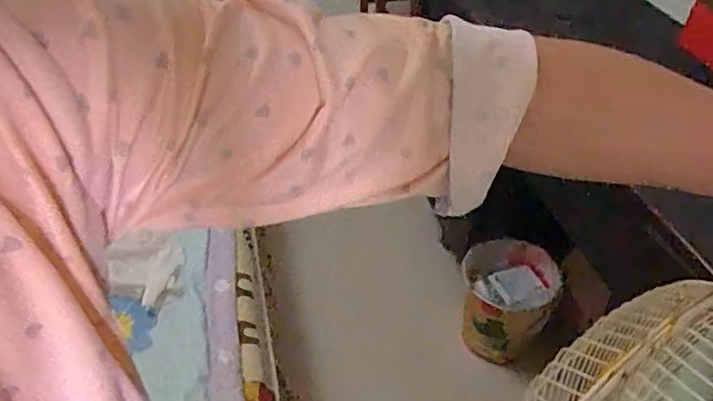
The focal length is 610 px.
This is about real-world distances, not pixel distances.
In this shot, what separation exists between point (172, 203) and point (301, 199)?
6.3cm

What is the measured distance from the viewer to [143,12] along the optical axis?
0.732 feet

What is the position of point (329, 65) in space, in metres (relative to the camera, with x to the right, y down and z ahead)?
(-0.011, -0.058, 0.259)

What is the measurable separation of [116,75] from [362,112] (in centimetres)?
10.4

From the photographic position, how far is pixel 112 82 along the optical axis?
22.1cm

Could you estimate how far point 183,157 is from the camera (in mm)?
254

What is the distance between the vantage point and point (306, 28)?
0.256 meters

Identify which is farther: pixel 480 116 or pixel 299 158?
pixel 480 116

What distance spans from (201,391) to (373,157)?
0.724 meters

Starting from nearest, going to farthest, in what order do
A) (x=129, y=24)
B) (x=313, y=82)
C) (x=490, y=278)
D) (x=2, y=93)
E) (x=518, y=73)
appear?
(x=2, y=93)
(x=129, y=24)
(x=313, y=82)
(x=518, y=73)
(x=490, y=278)

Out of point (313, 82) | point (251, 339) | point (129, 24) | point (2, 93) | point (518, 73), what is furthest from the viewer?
point (251, 339)

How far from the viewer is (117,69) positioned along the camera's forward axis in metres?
0.220

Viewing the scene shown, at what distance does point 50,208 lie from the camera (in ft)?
0.720

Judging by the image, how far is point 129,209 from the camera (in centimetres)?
28.2

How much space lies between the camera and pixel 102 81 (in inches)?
8.59

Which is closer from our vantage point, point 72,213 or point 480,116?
point 72,213

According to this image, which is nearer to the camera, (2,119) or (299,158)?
(2,119)

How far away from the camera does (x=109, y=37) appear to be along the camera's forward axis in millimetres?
215

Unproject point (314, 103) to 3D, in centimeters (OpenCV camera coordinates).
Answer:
(-1.8, -4.1, 25.7)

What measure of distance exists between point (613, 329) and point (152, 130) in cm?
24.8

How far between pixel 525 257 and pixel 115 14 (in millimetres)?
1349

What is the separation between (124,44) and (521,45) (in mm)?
180

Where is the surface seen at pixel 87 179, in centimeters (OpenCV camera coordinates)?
(-10.3, -0.8, 23.3)
